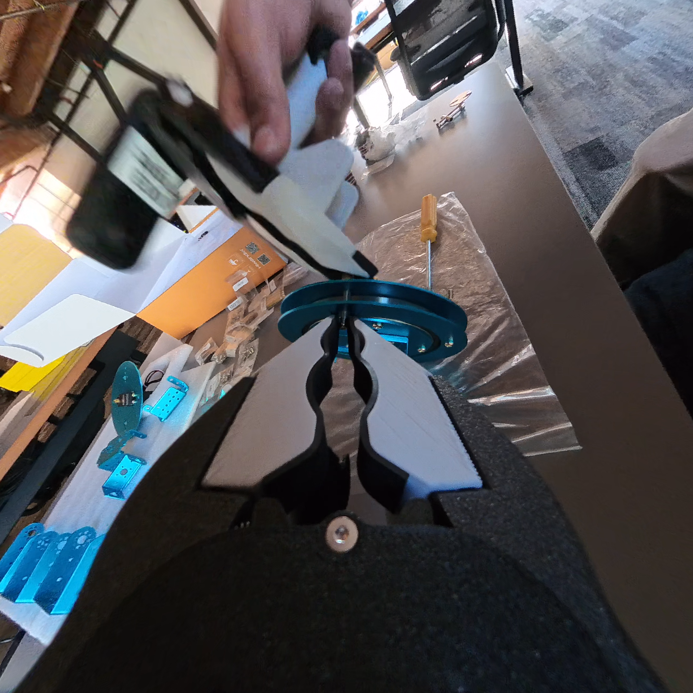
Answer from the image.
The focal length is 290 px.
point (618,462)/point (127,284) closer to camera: Point (618,462).
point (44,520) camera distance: 44.6 centimeters.
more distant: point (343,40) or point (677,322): Point (677,322).
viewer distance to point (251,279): 48.8 centimeters.
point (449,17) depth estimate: 157.4 centimeters.
